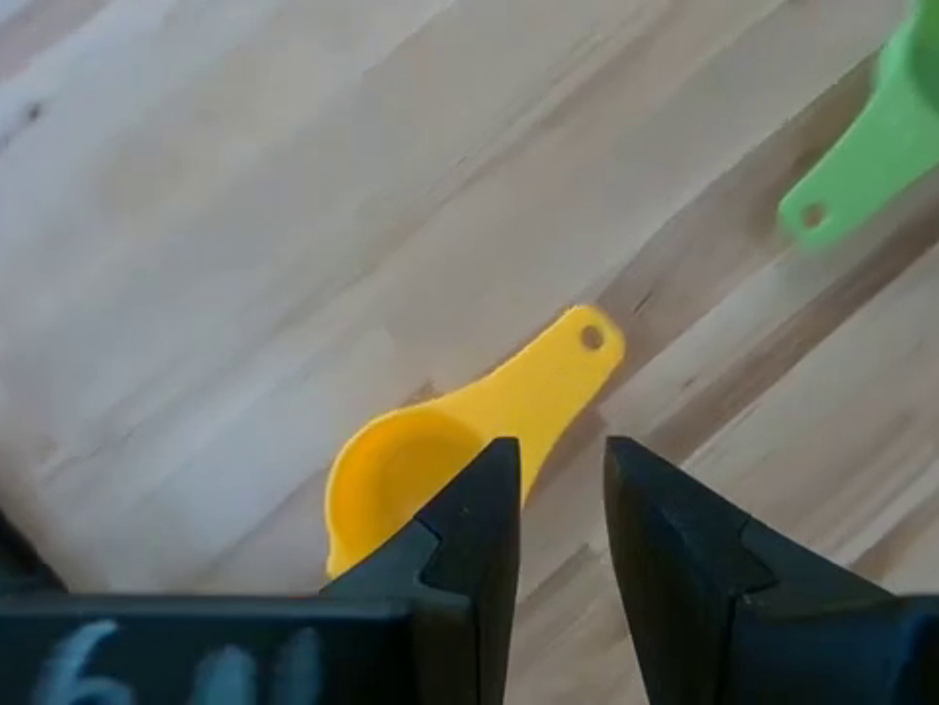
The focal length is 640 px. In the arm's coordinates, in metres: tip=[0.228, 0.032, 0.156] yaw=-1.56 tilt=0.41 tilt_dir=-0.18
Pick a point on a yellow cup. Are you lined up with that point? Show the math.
Yellow cup: pixel (450, 441)
Where the gripper would land: (511, 425)
Gap right in the image ≈ -0.022 m
Gap up in the image ≈ -0.007 m
Image right, in the arm's axes = (cos(yaw), sin(yaw)) = (cos(-1.56), sin(-1.56)) = (0.011, -1.000)
Image up, in the arm's axes = (-sin(yaw), cos(yaw)) = (1.000, 0.011)
Move = gap right × image right + gap up × image up = -0.022 × (0.011, -1.000) + (-0.007) × (1.000, 0.011) = (-0.007, 0.022) m
Target = tip + move = (0.228, 0.032) + (-0.007, 0.022) = (0.221, 0.054) m
Distance to move = √((-0.007)² + 0.022²) = 0.023 m
Lined up (within 0.02 m)? 0.023 ≥ 0.02, so no
